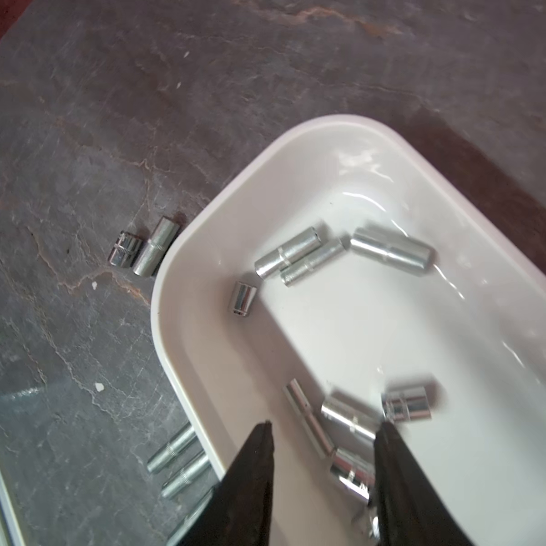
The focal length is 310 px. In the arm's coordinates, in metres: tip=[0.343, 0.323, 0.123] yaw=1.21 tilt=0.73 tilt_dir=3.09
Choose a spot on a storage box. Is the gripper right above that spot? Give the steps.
Storage box: pixel (171, 303)
Spot straight below the gripper: (364, 392)
Gap right in the picture ≈ -0.106 m
Gap up in the picture ≈ 0.050 m
Picture right, in the arm's axes = (cos(yaw), sin(yaw)) = (cos(1.21), sin(1.21)) = (0.353, 0.936)
Picture up, in the arm's axes = (-sin(yaw), cos(yaw)) = (-0.936, 0.353)
Move = gap right · picture right + gap up · picture up = -0.106 · (0.353, 0.936) + 0.050 · (-0.936, 0.353) = (-0.084, -0.082) m
New position = tip + move = (0.343, 0.323) + (-0.084, -0.082) = (0.259, 0.241) m
Length of the move = √((-0.084)² + (-0.082)²) = 0.117 m
Lined up (within 0.02 m)? 0.117 ≥ 0.02, so no
